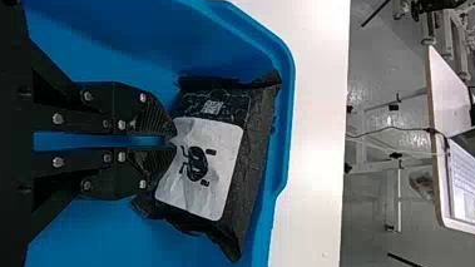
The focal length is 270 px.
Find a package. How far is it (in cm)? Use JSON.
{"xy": [207, 189], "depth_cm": 17.7}
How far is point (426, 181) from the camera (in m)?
1.167
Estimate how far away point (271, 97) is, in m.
0.204
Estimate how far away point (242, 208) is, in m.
0.178
